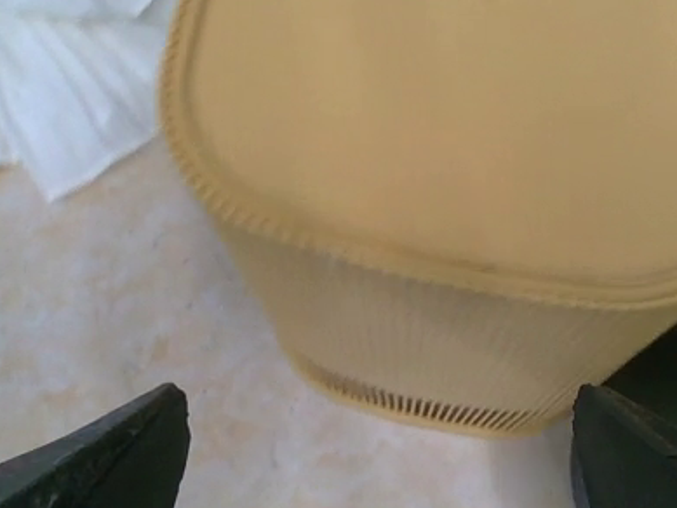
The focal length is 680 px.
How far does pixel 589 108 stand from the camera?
0.682 ft

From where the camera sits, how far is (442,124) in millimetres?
211

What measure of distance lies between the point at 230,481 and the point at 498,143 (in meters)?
0.35

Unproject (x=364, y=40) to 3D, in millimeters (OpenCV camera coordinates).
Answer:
(9, -67, 221)

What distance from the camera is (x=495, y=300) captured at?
20.0cm

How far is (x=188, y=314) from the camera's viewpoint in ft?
1.69

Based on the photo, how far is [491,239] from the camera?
199 millimetres

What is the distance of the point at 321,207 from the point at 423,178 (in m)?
0.03

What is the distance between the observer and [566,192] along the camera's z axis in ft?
0.66

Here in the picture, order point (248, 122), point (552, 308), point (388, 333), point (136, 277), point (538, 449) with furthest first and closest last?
point (136, 277)
point (538, 449)
point (388, 333)
point (248, 122)
point (552, 308)

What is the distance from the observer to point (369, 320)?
258 millimetres

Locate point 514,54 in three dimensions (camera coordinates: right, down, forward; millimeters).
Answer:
(56, -63, 215)

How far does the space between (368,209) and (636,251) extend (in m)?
0.08

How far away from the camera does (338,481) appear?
0.47 meters

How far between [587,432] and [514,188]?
8.9cm

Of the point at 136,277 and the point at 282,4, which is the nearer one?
the point at 282,4

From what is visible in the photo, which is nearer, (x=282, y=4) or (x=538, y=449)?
(x=282, y=4)

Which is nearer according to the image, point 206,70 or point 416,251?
point 416,251

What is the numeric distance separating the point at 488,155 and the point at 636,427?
11.4cm

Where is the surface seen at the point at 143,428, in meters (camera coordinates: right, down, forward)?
(-0.034, 0.031, 0.122)

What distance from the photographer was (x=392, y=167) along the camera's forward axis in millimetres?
209

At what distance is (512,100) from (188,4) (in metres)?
0.11

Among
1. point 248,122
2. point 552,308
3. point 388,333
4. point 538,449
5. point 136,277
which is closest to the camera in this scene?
point 552,308
